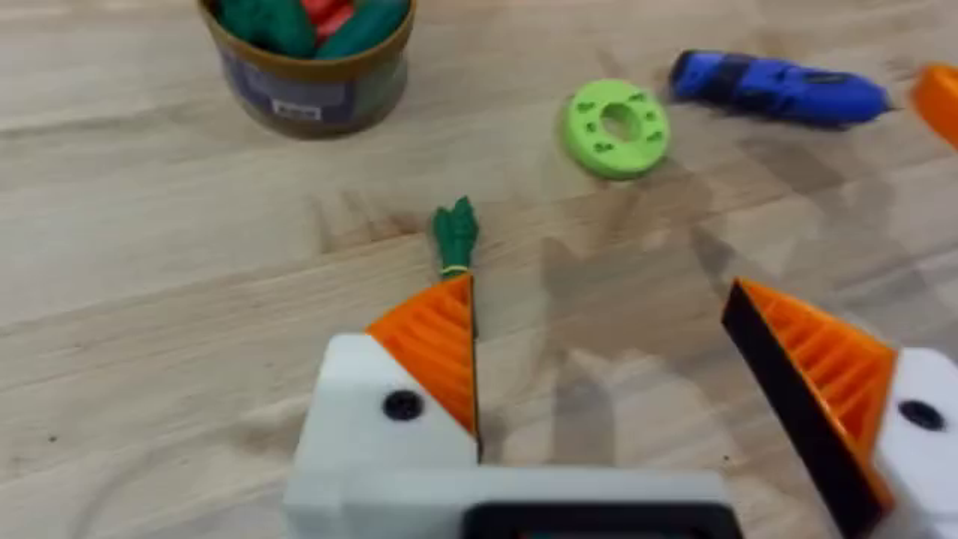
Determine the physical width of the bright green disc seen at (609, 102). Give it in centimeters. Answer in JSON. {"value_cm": 9.1}
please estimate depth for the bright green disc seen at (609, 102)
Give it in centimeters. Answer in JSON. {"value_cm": 45.8}
